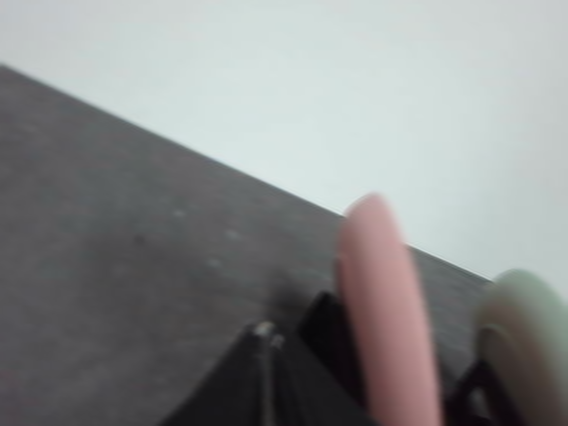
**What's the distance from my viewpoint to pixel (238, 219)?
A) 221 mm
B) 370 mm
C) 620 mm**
C

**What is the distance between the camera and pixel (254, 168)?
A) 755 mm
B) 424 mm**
A

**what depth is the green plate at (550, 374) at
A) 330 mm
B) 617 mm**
A

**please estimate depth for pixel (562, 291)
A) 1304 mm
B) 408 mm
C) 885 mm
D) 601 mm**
C

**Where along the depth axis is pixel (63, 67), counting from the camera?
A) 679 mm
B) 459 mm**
A

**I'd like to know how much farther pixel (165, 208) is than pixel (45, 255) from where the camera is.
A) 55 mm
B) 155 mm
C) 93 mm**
B

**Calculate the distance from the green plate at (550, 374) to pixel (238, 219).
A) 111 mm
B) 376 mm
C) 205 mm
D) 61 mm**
B

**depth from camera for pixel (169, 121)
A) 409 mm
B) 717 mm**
B

